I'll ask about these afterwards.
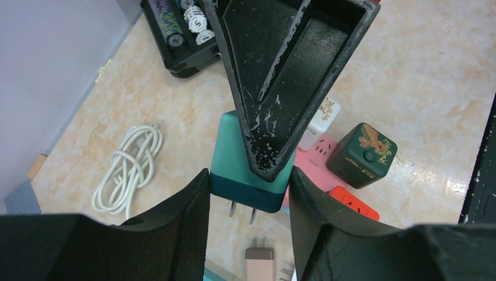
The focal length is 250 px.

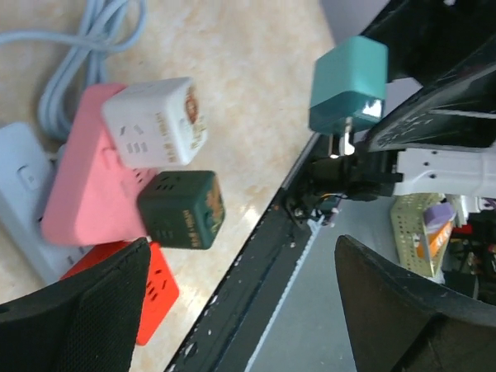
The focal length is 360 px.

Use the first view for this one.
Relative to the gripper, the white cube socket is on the right.
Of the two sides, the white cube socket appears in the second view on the left.
